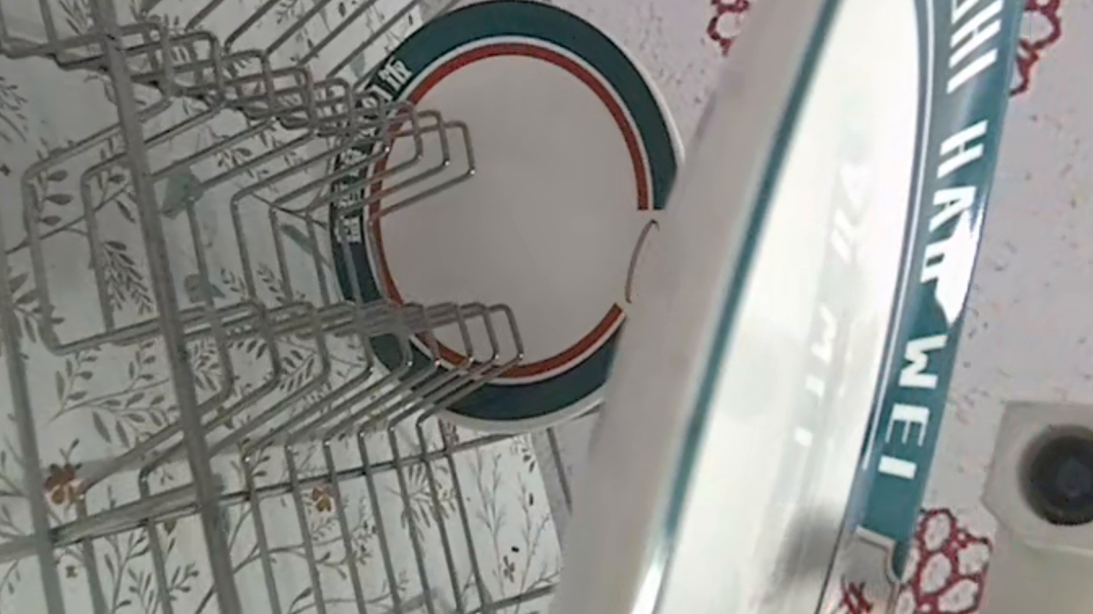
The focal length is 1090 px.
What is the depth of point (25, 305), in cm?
35.4
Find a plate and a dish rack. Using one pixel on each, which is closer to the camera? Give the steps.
Plate: at (509, 212), depth ≈ 48.8 cm
Dish rack: at (292, 552), depth ≈ 41.8 cm
Compare the depths: 41.8 < 48.8
Closer to the camera: dish rack
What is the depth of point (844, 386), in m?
0.18
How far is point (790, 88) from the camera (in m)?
0.08
